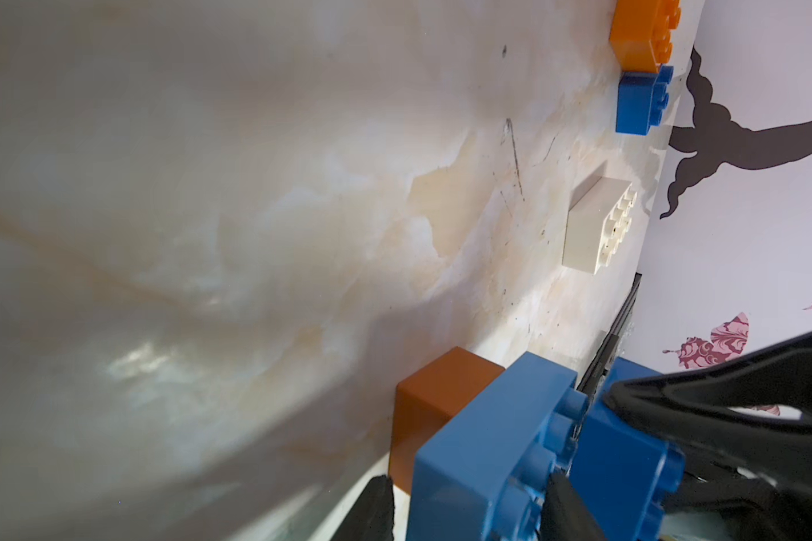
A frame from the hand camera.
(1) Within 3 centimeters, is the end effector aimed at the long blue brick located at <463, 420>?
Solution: Yes.
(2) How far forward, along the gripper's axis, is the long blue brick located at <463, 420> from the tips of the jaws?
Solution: 0.6 centimeters.
